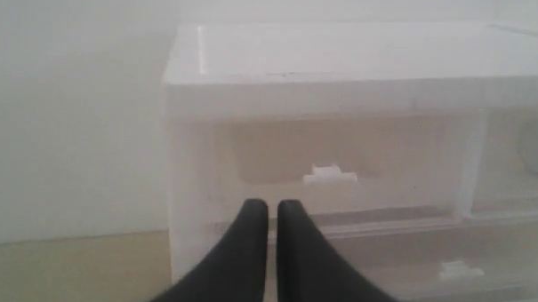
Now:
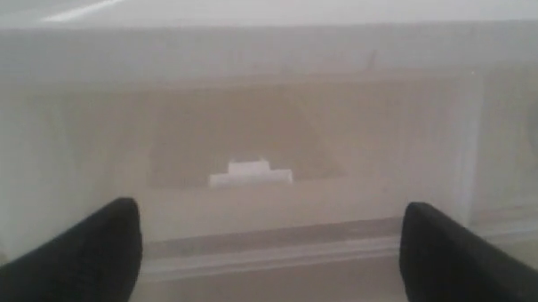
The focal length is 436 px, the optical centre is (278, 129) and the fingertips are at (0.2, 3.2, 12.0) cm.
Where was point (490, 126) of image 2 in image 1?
[488, 144]
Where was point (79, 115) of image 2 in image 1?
[219, 133]
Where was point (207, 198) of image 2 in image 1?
[301, 191]
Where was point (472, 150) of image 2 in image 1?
[474, 161]
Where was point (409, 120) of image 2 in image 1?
[431, 140]
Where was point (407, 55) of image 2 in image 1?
[437, 99]
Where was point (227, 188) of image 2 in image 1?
[315, 185]
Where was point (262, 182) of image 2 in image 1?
[337, 181]
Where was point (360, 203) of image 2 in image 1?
[397, 196]
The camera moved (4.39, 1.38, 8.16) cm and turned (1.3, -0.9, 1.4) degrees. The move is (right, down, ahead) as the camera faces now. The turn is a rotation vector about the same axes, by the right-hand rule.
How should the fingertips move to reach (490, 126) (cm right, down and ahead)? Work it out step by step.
In image 1: (488, 144)
Lens distortion: small
Without the rotation = (488, 144) rotated by (-1.3, 0.9, -1.4) degrees = (497, 149)
Parallax in y = 149 − 126 = 23 px
Pixels from centre = 149 − 129 = 20 px
Depth = (focal length × move down − pixels from centre × move ahead) ÷ parallax = (436 × 1.38 − 20 × 8.16) ÷ 23 = (601.68 − 163.2) ÷ 23 = 438.48 ÷ 23 = 19.1 cm
Right of the camera = (x − centre x) × depth ÷ focal length = (490 − 278) × 19.1 ÷ 436 = 9.3 cm
Down from the camera = (y − centre y) × depth ÷ focal length = (126 − 129) × 19.1 ÷ 436 = -0.1 cm
From the fingertips = (right, down, depth) − fingertips = (9.3, -0.1, 19.1) − (0.2, 3.2, 12.0) = (9.1, -3.3, 7.1) cm
Between the fingers? no
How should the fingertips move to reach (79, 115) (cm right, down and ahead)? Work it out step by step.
In image 1: (219, 133)
Lens distortion: small
Without the rotation = (219, 133) rotated by (-1.3, 0.9, -1.4) degrees = (226, 144)
Parallax in x = 226 − 79 = 147 px
Pixels from centre = 226 − 278 = -52 px
Depth = (focal length × move right − pixels from centre × move ahead) ÷ parallax = (436 × 4.39 − (-52) × 8.16) ÷ 147 = (1914.04 − (-424.32)) ÷ 147 = 2338.36 ÷ 147 = 15.9 cm
Right of the camera = (x − centre x) × depth ÷ focal length = (79 − 278) × 15.9 ÷ 436 = -7.3 cm
Down from the camera = (y − centre y) × depth ÷ focal length = (115 − 129) × 15.9 ÷ 436 = -0.5 cm
From the fingertips = (right, down, depth) − fingertips = (-7.3, -0.5, 15.9) − (0.2, 3.2, 12.0) = (-7.5, -3.7, 3.9) cm
Between the fingers? no
